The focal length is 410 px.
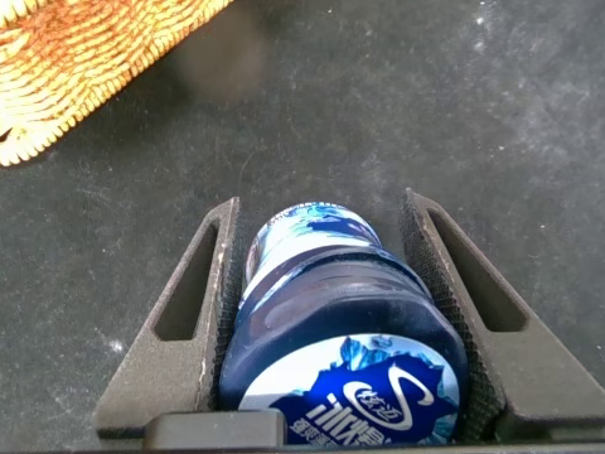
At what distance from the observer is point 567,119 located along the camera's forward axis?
211 millimetres

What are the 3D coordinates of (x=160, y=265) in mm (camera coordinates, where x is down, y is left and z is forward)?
(15, 55, 155)

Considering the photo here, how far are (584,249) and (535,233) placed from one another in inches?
1.14

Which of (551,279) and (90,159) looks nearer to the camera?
(90,159)

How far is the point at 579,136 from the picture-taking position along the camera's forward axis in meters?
0.212

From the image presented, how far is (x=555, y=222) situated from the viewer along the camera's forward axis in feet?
0.662

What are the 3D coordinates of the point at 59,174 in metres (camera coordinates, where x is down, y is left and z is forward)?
(-0.020, 0.092, 0.150)

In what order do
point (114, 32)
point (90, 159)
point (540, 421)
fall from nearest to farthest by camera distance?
point (540, 421)
point (114, 32)
point (90, 159)

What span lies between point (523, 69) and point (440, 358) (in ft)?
0.645

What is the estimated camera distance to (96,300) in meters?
0.148

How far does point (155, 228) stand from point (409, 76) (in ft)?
0.438

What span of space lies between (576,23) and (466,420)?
0.237 meters

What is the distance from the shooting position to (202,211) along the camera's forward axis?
0.161 metres

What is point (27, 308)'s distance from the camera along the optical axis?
142mm

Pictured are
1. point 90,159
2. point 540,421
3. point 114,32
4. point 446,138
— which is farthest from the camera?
point 446,138

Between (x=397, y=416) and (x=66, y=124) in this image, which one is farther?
(x=66, y=124)

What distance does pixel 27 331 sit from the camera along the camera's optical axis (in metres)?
0.141

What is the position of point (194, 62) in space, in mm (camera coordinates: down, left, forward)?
(-69, 45, 168)

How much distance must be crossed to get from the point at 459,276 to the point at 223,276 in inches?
2.07

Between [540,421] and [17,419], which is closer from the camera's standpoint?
[540,421]

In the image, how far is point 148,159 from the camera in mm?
159

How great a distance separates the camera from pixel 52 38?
113mm
